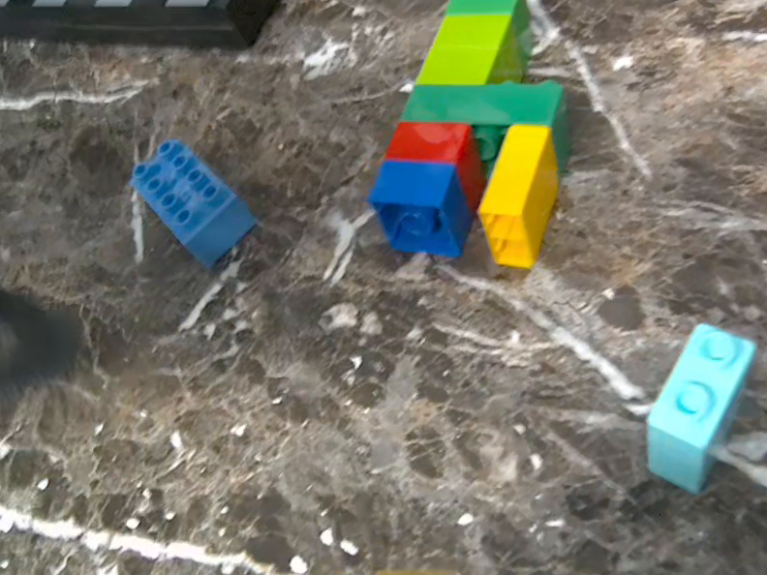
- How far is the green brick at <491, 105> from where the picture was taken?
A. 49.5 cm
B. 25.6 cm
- B
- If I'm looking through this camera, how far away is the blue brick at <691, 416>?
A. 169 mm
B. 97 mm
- A
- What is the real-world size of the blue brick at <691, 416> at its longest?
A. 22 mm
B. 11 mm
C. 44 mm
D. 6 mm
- C
